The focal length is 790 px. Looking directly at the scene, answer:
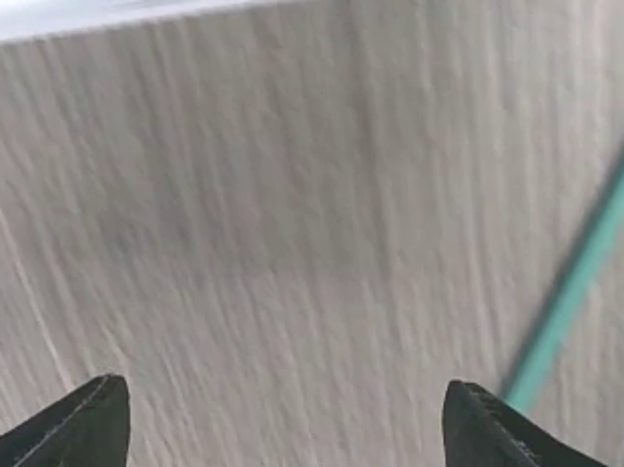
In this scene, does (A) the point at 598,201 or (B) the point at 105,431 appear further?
(A) the point at 598,201

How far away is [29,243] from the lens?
19.6 centimetres

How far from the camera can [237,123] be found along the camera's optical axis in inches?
7.00

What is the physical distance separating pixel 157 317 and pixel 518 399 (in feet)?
0.317

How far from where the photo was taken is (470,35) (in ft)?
0.543

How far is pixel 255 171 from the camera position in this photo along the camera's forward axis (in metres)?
0.183

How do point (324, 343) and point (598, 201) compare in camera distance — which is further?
point (324, 343)

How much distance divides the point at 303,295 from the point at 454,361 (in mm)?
43

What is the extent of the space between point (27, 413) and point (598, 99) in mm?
173

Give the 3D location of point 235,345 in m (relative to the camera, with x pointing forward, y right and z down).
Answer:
(0.206, -0.020, 0.030)

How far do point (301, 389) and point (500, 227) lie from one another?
0.069 meters

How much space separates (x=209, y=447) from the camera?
0.733ft

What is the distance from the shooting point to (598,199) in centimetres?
17.9

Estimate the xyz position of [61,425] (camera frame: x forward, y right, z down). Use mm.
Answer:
(114, -37, 29)

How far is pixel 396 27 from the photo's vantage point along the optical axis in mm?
166

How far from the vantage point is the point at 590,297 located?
19.1cm

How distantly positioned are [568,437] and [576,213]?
0.068 meters

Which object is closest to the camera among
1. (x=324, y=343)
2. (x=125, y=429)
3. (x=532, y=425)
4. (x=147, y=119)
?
(x=532, y=425)

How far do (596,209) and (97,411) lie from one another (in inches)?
4.67

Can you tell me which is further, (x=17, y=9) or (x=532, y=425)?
(x=17, y=9)

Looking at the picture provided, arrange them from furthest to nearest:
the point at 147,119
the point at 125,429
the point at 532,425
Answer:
the point at 147,119 → the point at 125,429 → the point at 532,425

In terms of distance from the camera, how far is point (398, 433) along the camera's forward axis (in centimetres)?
21.6

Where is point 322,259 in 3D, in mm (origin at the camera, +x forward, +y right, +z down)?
(192, 2, 7)
